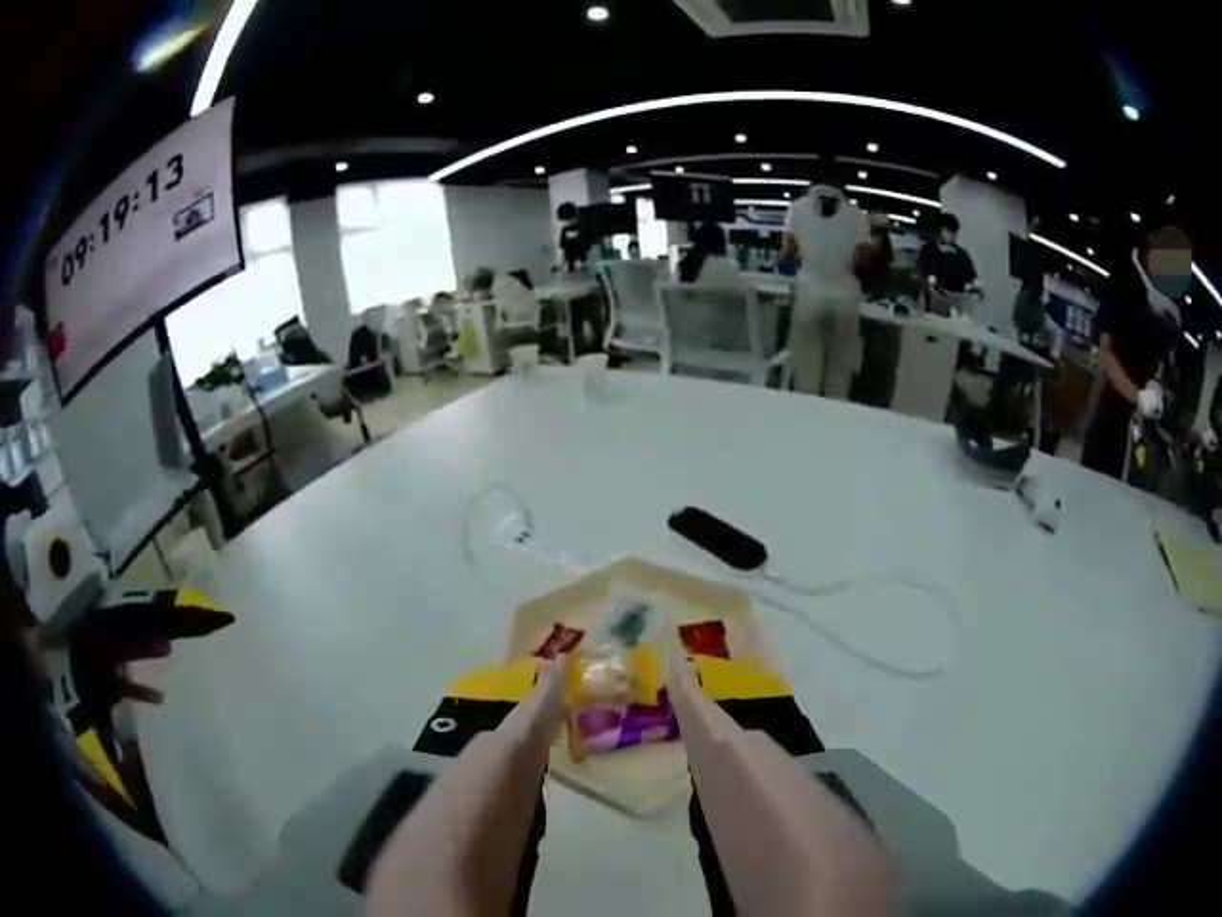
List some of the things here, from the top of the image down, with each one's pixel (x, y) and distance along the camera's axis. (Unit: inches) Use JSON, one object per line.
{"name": "large display screen", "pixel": [692, 199], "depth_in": 86.3}
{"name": "large display screen", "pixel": [606, 220], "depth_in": 130.6}
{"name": "white office chair", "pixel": [518, 308], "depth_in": 126.2}
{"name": "white office chair", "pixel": [636, 325], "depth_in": 84.6}
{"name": "white office chair", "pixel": [711, 331], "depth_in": 61.7}
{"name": "white office chair", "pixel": [436, 337], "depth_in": 157.3}
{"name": "paper cup", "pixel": [524, 358], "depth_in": 36.8}
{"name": "paper cup", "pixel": [592, 367], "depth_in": 30.6}
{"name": "white cable", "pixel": [518, 532], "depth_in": 18.0}
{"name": "black power bank", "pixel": [739, 551], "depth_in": 15.1}
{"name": "red snack packet", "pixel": [707, 639], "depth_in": 11.6}
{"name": "red snack packet", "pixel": [562, 639], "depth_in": 12.0}
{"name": "yellow snack packet", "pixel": [600, 675], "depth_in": 10.3}
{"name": "purple snack packet", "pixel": [606, 728], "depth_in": 9.0}
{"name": "beige hexagonal tray", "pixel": [642, 780], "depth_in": 8.0}

